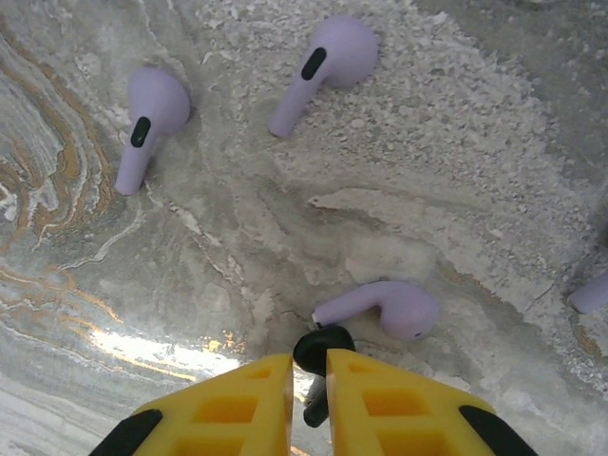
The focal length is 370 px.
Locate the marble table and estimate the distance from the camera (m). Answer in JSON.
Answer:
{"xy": [456, 142], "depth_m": 0.098}

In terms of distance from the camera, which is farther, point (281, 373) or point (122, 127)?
point (122, 127)

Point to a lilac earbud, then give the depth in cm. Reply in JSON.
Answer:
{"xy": [389, 310], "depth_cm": 10.0}

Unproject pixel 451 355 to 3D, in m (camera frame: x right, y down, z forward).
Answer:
(0.042, 0.037, 0.107)

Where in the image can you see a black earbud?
(323, 348)

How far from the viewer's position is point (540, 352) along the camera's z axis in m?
0.106

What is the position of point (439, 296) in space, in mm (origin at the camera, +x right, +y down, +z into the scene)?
(38, 20, 104)

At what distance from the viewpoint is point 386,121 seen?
0.097 metres

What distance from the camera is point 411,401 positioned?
0.071m

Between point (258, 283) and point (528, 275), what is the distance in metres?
0.075

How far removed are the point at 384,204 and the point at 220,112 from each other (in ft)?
0.165

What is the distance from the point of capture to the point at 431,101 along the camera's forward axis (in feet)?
0.316

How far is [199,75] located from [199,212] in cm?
3.6

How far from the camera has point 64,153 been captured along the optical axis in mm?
102

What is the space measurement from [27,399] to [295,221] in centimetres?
10.0

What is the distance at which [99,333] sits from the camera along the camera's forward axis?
109 mm

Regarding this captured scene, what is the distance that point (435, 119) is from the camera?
0.097 metres

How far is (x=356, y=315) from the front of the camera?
0.106 meters

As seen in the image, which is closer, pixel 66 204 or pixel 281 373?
pixel 281 373
